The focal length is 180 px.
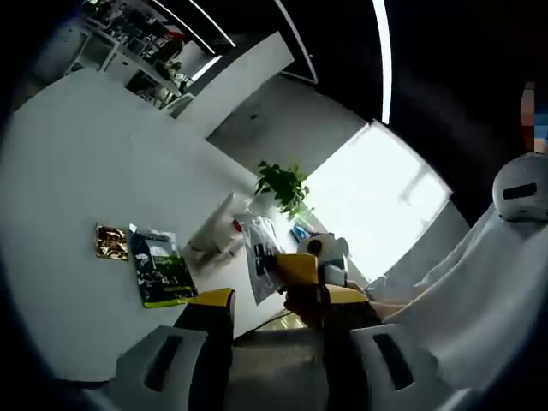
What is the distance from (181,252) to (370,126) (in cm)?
306.6

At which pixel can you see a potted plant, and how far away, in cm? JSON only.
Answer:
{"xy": [282, 184], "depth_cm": 108.5}

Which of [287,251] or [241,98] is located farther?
[241,98]

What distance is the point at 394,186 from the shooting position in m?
2.147

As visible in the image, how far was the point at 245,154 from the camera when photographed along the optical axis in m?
3.188

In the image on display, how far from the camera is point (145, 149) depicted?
1.512 ft

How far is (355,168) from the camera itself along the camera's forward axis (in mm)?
2437

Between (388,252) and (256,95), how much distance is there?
3.886 metres

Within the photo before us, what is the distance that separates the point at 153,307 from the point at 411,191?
2764 millimetres

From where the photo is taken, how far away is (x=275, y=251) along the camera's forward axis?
0.142 meters

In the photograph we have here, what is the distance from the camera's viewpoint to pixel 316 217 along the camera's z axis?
2506mm

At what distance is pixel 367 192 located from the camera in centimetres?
229.7

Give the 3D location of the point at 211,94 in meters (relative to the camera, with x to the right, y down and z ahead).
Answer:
(-1.040, -1.731, 2.315)

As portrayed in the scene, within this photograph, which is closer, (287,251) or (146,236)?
(146,236)

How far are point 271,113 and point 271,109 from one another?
0.123m

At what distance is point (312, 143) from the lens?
9.105 ft

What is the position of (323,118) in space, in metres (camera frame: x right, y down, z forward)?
(0.789, -1.498, 2.812)

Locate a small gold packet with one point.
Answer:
[111, 242]

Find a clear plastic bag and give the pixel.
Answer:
(262,250)

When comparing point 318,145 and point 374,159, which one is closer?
point 374,159

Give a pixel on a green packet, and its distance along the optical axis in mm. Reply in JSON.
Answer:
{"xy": [159, 270], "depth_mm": 253}

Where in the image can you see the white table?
(77, 171)
